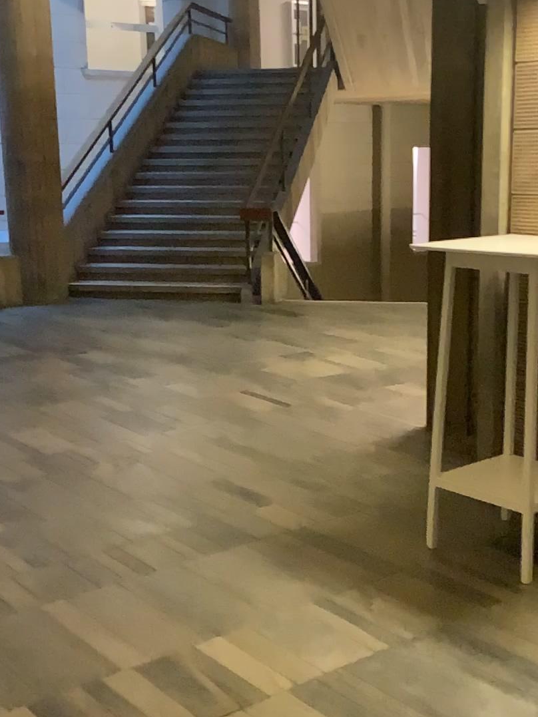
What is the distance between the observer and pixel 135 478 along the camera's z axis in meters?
4.95

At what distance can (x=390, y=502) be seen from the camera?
457cm

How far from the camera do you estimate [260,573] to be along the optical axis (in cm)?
386

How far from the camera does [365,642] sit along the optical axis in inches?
130

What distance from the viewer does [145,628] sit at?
3.44m

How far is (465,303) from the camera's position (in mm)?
4443

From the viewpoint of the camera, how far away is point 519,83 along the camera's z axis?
13.6 feet

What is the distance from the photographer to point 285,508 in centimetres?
454

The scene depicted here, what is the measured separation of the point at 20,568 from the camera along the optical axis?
3.93 m
